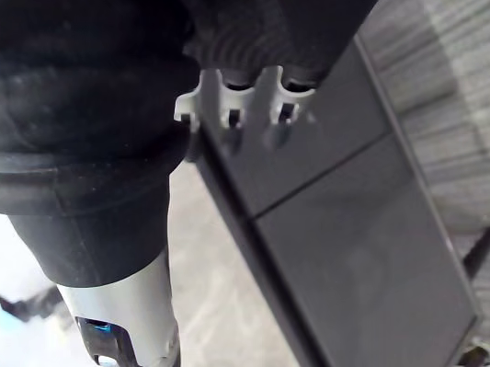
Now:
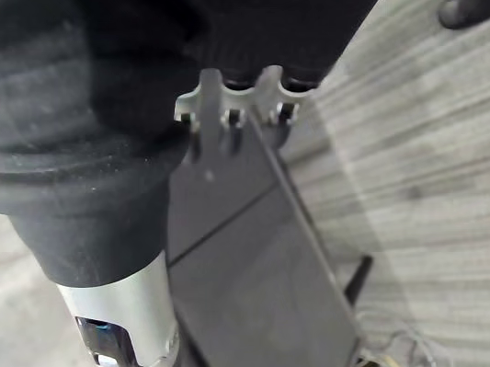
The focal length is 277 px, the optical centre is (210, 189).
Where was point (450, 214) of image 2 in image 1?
out of view
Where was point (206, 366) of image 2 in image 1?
[305, 315]
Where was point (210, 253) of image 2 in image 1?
[309, 201]
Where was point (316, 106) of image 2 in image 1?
[440, 40]
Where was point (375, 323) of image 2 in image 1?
out of view
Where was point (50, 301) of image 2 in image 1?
hidden
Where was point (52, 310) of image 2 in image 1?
hidden
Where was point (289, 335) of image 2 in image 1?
[395, 300]
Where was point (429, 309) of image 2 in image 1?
out of view
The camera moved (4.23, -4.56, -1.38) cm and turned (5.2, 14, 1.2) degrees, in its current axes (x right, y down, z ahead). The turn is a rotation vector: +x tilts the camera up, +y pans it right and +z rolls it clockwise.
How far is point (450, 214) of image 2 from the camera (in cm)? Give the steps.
In image 1: out of view, so can't triangulate
Depth ≈ 58.8 cm
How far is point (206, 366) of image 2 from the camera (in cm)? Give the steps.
In image 1: (305, 315)
Lens distortion: small
Without the rotation = (305, 315) rotated by (-5.2, -14, -1.2) degrees = (239, 338)
Disparity in x = 239 − 206 = 33 px
Pixels from centre = 239 − 210 = 29 px
Depth = (focal length × move right − pixels from centre × move ahead) / disparity = (277 × 4.23 − 29 × (-1.38)) / 33 = (1171.71 − (-40.02)) / 33 = 1211.73 / 33 = 36.7 cm
